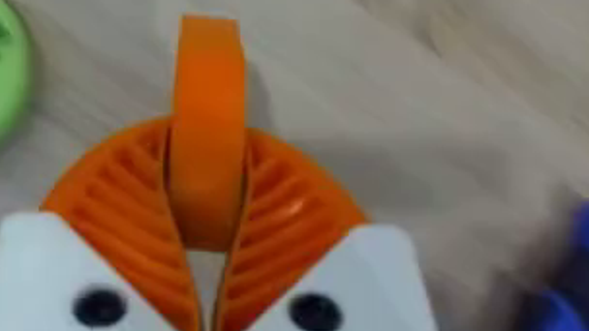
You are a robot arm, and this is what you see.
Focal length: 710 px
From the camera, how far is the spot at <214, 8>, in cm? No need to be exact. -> Roughly 36 cm
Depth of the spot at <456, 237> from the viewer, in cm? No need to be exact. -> Roughly 38 cm
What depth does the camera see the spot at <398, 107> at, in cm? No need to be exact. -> Roughly 38 cm
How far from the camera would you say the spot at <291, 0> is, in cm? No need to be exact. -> Roughly 36 cm
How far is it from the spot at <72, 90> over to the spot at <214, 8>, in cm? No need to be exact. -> Roughly 8 cm
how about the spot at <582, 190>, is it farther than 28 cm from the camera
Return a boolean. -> True
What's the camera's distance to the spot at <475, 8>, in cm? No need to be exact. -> Roughly 38 cm
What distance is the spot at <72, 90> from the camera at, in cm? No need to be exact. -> Roughly 35 cm
